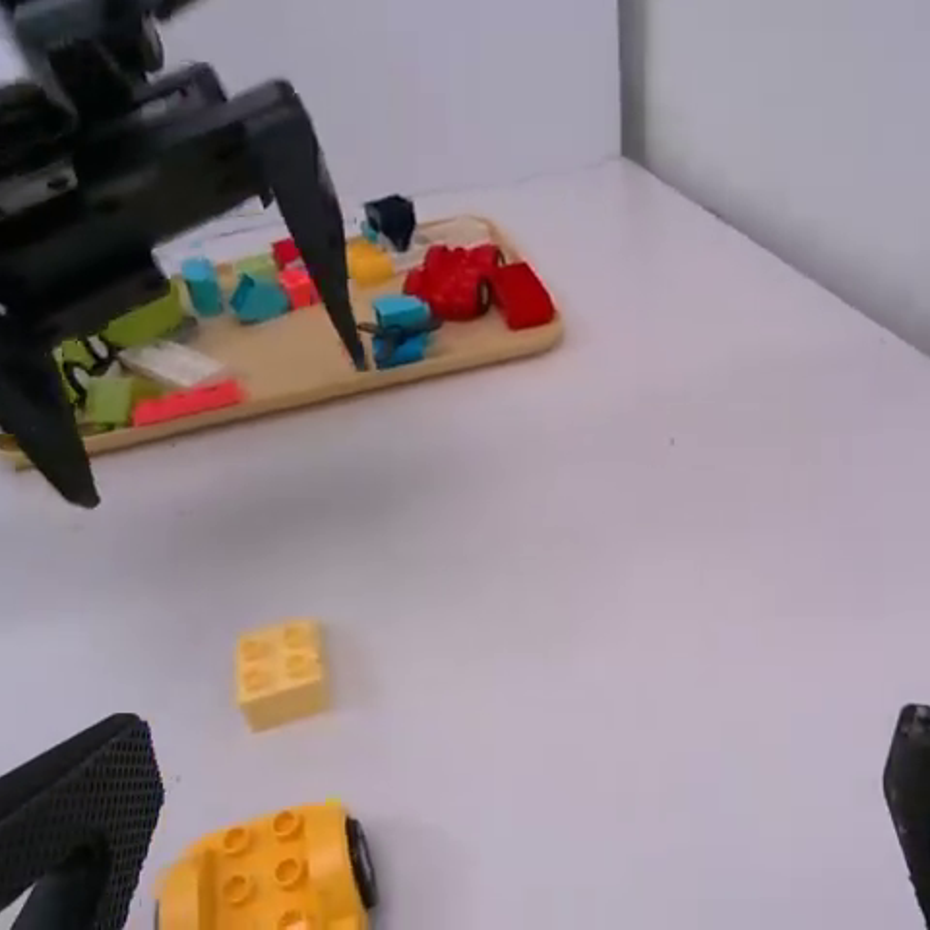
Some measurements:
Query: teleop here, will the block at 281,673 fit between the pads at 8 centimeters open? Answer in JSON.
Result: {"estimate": true}
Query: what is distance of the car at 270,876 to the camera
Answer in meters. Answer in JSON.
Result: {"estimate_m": 0.231}
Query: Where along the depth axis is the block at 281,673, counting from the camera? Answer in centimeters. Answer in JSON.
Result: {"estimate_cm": 29.6}
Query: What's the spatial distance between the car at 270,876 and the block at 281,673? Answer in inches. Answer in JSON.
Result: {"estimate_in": 3.2}
